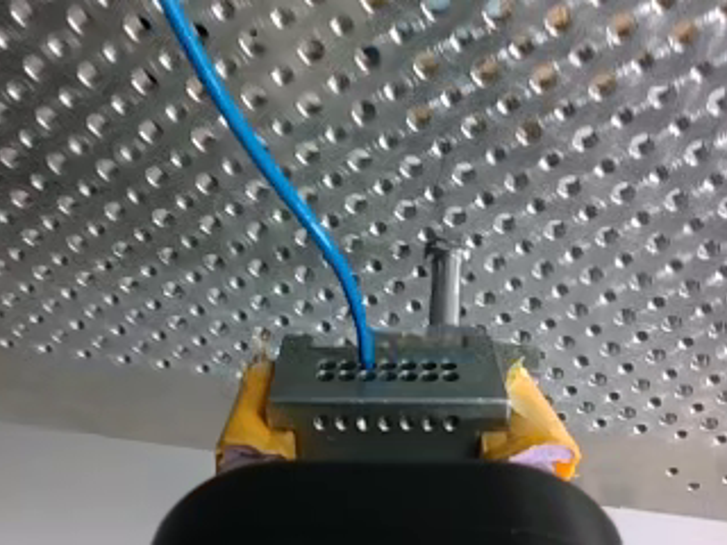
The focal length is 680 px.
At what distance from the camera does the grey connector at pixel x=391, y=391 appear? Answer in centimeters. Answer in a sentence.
In camera coordinates, the grey connector at pixel x=391, y=391 has a depth of 12.7 cm.
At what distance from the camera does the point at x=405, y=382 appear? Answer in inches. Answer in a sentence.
The camera is separated from the point at x=405, y=382 by 5.1 in.
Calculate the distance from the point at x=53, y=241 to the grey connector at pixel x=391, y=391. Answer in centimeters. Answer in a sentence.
The distance separating the point at x=53, y=241 and the grey connector at pixel x=391, y=391 is roughly 23.2 cm.
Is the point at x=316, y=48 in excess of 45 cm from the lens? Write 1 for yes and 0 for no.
0
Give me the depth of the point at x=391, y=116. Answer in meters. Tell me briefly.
The depth of the point at x=391, y=116 is 0.251 m.
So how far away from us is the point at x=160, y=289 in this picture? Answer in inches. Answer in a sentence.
In camera coordinates, the point at x=160, y=289 has a depth of 12.5 in.
